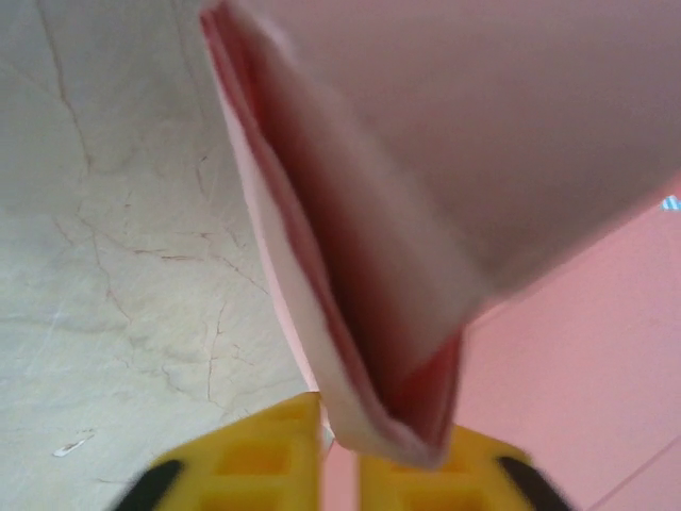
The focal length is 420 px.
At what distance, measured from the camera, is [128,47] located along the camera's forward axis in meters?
0.08

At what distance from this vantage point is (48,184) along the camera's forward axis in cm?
8.3

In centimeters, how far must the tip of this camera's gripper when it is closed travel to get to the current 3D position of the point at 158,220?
6.5

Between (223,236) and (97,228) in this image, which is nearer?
(97,228)

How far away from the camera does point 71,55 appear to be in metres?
0.07

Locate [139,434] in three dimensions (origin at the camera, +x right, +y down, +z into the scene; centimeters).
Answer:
(-7.6, 7.0, 16.3)

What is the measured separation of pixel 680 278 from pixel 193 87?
0.642 feet

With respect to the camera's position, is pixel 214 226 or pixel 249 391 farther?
pixel 249 391

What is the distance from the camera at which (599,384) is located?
0.16 m

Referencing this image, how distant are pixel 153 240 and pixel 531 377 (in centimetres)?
13.4

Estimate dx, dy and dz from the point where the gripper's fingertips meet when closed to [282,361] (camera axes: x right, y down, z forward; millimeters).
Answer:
(-27, 17, 114)

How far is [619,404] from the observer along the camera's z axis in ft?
0.54

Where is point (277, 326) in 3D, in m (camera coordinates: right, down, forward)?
(-0.025, 0.030, 0.182)

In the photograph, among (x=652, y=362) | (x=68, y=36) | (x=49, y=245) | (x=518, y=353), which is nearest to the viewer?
(x=68, y=36)

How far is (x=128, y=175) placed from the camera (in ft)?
0.31

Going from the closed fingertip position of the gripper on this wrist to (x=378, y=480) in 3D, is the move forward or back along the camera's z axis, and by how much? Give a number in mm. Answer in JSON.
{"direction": "back", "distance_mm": 35}

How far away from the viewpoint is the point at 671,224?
0.17 m

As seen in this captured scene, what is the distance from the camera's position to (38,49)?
6.9 centimetres

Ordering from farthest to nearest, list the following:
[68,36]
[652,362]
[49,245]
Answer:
[652,362] > [49,245] > [68,36]

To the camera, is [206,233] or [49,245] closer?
[49,245]

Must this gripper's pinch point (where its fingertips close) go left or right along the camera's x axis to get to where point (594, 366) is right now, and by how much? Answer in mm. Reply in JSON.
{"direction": "right", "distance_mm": 99}

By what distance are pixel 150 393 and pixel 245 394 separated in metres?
0.06

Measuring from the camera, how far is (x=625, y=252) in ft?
0.53

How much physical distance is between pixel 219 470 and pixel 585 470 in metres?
0.16

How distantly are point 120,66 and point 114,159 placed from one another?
0.064 feet

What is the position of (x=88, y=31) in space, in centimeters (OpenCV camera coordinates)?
(-4.3, -3.9, 7.2)

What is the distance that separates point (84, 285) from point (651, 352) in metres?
0.20
